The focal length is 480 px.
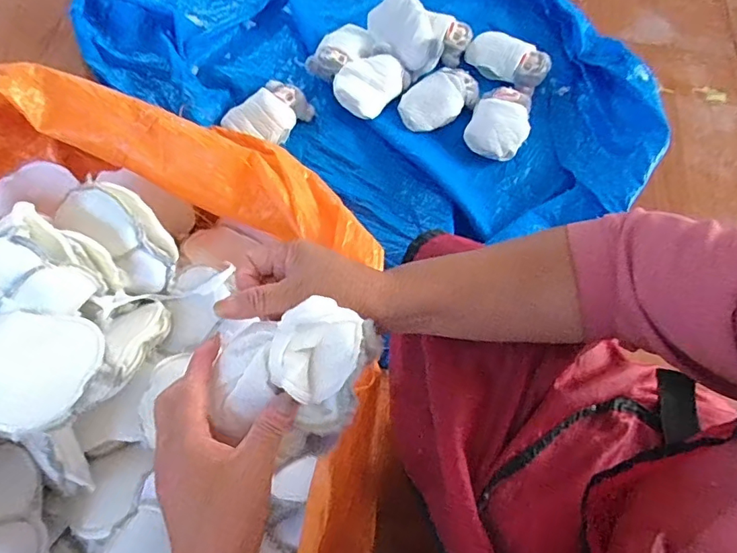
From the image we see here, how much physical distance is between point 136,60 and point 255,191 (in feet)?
1.887

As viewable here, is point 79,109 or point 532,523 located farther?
point 79,109

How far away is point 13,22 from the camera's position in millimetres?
1092

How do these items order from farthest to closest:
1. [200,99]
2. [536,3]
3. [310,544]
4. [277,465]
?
[536,3] → [200,99] → [310,544] → [277,465]

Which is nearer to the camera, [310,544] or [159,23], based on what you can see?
[310,544]

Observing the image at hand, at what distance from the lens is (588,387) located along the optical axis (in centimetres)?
40.4

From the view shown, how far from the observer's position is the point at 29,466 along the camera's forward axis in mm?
573

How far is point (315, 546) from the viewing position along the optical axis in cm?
52.7

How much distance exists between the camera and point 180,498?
0.293m

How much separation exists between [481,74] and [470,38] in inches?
3.57

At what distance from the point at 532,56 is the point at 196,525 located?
3.606 ft

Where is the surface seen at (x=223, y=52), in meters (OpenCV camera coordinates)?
(-0.323, -0.499, 1.081)

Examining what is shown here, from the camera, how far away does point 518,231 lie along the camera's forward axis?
2.778 feet

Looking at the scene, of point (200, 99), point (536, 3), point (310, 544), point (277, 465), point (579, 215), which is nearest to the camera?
point (277, 465)

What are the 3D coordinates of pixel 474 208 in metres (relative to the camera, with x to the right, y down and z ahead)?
(0.199, -0.128, 0.905)

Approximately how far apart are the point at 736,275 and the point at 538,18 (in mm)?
1073

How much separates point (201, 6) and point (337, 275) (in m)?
1.093

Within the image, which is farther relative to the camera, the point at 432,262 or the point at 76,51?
the point at 76,51

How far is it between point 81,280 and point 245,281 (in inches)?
14.08

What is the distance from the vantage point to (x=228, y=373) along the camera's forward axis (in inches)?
13.37

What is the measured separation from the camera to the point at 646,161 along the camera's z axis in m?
0.878

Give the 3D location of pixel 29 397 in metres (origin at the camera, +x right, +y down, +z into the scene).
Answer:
(-0.366, 0.131, 0.525)

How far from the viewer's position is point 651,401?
0.425 meters
